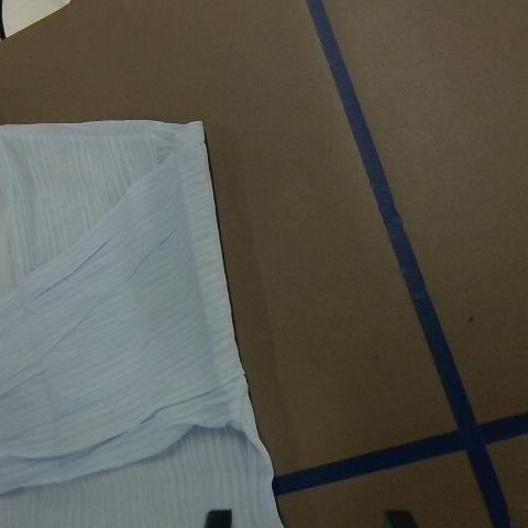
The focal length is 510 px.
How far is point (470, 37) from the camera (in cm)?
31.2
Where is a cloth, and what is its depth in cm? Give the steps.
Pixel: (73, 345)
Opposite edges: (95, 123), (95, 481)
Span in pixels = 481 - 123 = 358 px
Real span: about 25.3 cm
Depth = focal length * real span / span in pixels = 510 * 25.3 / 358 = 36.0 cm
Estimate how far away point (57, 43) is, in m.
0.42
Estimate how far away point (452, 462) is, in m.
0.26
